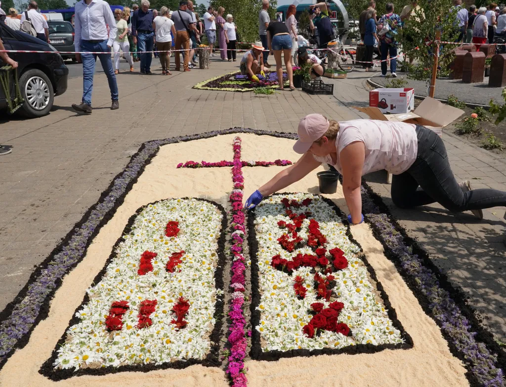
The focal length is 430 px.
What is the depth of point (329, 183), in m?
5.047
